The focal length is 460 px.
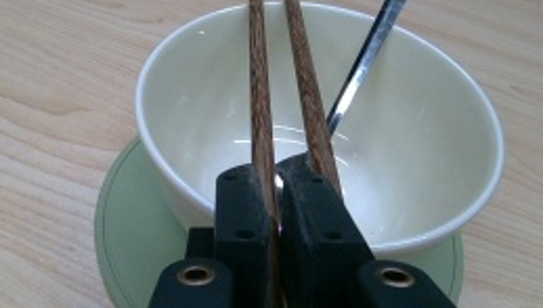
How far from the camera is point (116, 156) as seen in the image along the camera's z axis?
8.62 inches

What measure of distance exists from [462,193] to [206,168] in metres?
0.102

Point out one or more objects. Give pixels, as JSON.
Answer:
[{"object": "chopsticks", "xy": [263, 55]}]

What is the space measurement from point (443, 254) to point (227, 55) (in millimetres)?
125

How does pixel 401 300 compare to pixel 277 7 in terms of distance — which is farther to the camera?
pixel 277 7

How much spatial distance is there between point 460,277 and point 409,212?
3.8 centimetres

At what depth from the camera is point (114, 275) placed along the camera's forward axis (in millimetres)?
171

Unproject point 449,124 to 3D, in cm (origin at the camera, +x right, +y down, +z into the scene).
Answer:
(6.6, -1.1, 17.8)

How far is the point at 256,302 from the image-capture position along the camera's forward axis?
0.078 metres

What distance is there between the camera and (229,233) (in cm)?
7.9

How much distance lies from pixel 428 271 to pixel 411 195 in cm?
3.3

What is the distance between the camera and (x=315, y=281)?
0.251 feet

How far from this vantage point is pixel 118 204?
194 mm

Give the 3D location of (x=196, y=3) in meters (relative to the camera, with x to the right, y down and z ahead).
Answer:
(-0.054, -0.106, 0.327)

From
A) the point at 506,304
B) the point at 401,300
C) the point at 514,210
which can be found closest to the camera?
the point at 401,300

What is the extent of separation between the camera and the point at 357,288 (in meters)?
0.072

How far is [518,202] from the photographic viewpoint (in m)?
0.233

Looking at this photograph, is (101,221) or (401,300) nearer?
(401,300)
